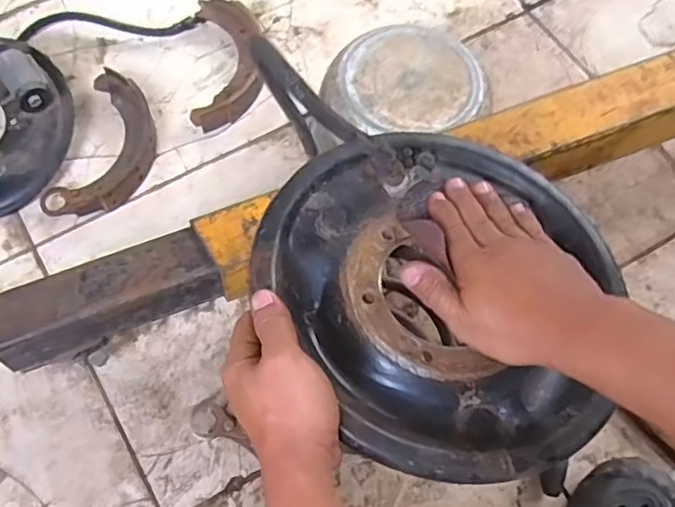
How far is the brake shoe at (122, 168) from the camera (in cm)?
85.6
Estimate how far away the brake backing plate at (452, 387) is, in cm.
43.5
